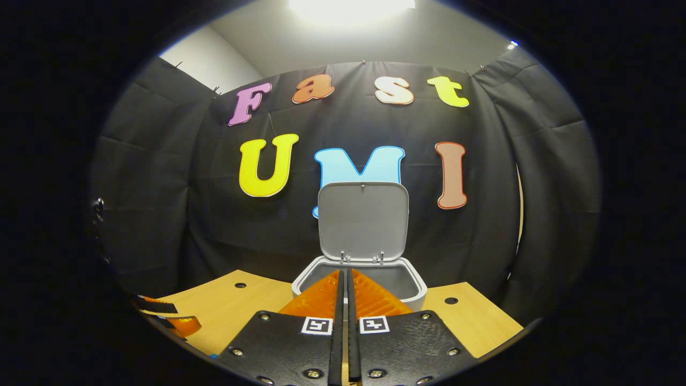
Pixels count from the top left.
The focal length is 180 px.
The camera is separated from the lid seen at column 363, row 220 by 35 cm.
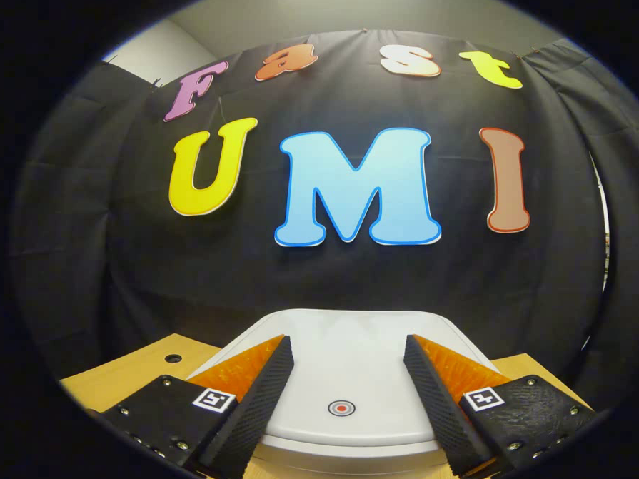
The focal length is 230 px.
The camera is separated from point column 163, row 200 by 56 cm.
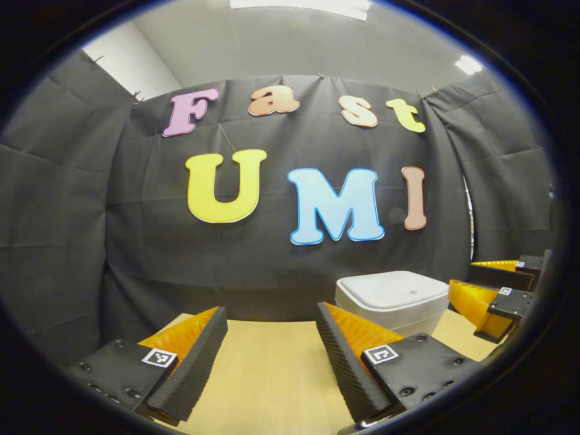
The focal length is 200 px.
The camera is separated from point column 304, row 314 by 74 cm.
